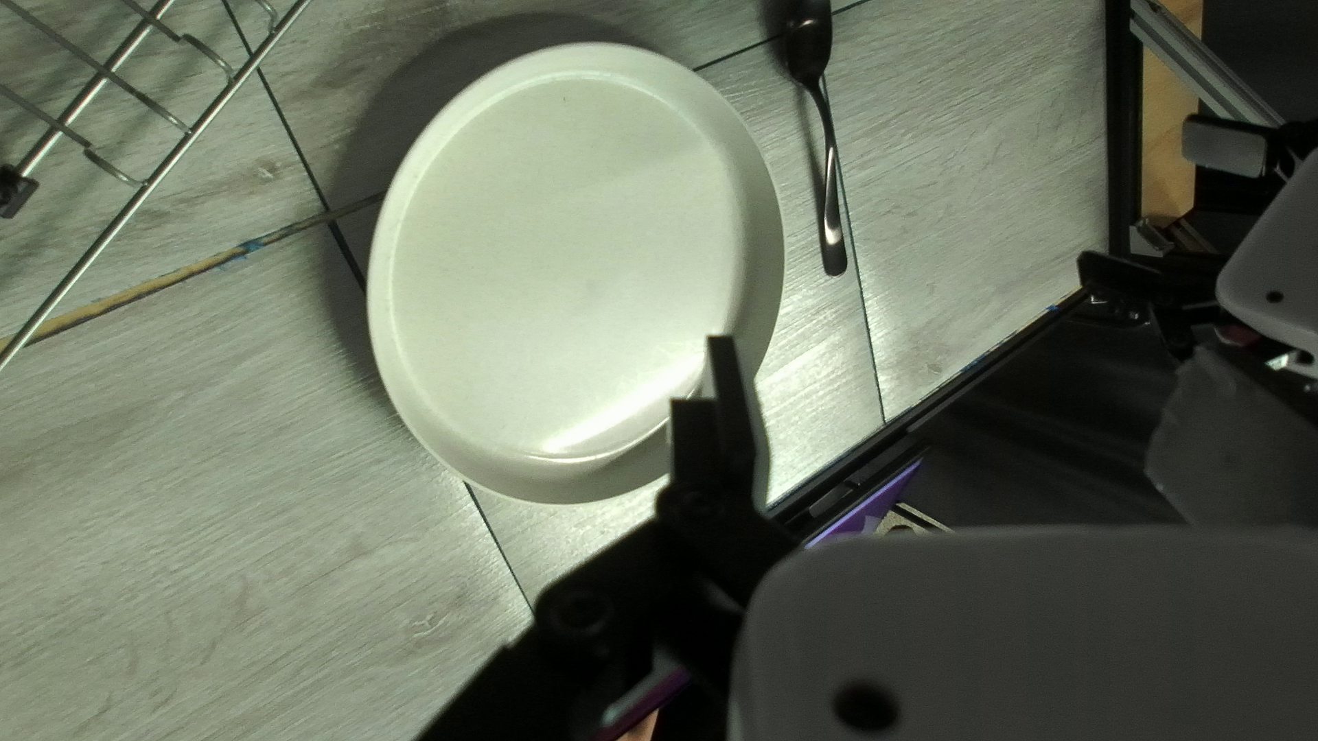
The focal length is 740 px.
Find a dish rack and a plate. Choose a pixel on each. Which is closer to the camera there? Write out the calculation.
Dish rack: pixel (103, 78), depth ≈ 28.5 cm
Plate: pixel (579, 243), depth ≈ 41.2 cm
Compare the depths: 28.5 < 41.2
Closer to the camera: dish rack
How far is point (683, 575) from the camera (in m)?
0.101
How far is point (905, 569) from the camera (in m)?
0.077
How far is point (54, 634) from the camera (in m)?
0.330
